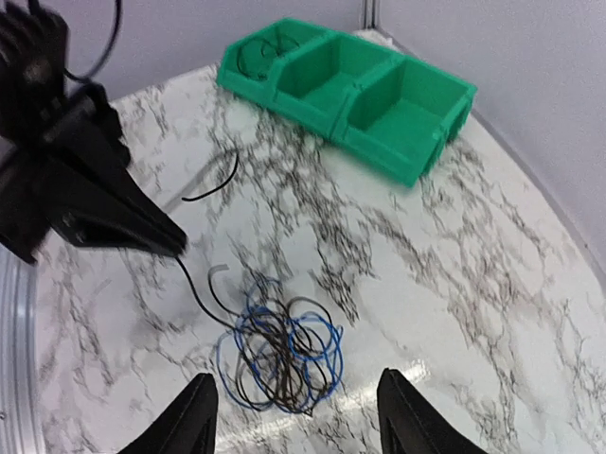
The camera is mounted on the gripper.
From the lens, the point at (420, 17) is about 507 mm away.
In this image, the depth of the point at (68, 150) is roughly 129 mm.
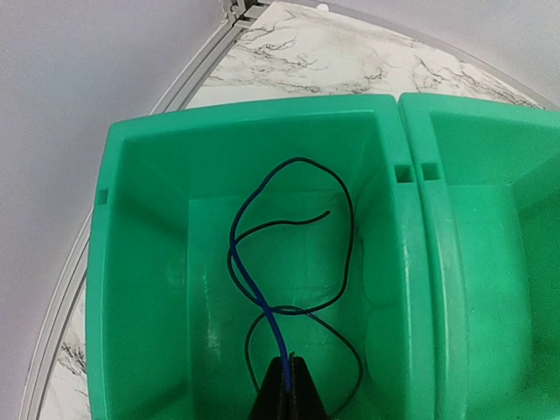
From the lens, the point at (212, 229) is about 172 mm away.
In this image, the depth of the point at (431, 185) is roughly 90 mm.
